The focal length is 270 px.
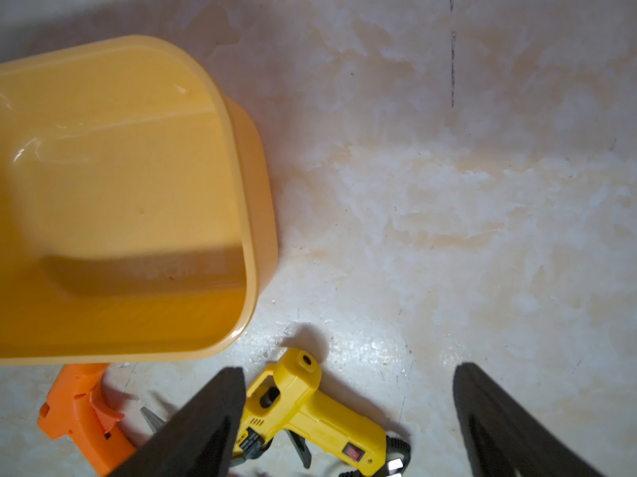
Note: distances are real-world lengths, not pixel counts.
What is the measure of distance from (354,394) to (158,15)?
12.42 inches

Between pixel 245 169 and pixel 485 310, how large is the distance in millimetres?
191

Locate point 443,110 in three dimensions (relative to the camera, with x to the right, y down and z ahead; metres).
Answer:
(0.086, -0.082, 0.174)

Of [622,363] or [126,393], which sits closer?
[622,363]

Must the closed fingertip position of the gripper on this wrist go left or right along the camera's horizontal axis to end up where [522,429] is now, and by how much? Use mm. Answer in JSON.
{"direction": "right", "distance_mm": 39}

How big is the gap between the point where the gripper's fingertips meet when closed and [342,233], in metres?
0.122

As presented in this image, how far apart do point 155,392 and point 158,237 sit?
0.473 feet

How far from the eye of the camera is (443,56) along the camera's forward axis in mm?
169

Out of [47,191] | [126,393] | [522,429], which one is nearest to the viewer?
[522,429]

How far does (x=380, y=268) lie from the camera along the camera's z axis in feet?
0.664

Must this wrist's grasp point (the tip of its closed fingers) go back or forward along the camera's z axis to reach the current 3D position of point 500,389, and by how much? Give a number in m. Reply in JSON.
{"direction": "back", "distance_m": 0.022}

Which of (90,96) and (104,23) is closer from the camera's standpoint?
(90,96)

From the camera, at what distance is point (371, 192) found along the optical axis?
0.194 m

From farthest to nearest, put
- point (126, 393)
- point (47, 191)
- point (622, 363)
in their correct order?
point (126, 393), point (47, 191), point (622, 363)

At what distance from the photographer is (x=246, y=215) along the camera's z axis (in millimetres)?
154

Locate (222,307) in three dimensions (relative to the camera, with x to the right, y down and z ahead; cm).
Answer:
(-7.1, 4.9, 21.3)

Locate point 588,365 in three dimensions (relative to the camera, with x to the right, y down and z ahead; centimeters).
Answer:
(20.0, 8.8, 17.9)

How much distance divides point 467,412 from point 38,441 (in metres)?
0.442

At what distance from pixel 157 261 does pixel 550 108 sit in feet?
1.028

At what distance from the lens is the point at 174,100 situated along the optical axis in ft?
0.663

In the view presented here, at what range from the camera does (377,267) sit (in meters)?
0.203

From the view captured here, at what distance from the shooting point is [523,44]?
15.7 centimetres

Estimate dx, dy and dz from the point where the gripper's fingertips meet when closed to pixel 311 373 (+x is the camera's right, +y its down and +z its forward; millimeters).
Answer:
(-15, 48, 115)

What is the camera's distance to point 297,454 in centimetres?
25.2

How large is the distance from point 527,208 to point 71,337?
33.8cm

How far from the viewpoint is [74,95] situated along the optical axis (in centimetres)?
18.8

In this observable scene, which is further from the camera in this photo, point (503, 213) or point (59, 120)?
point (59, 120)
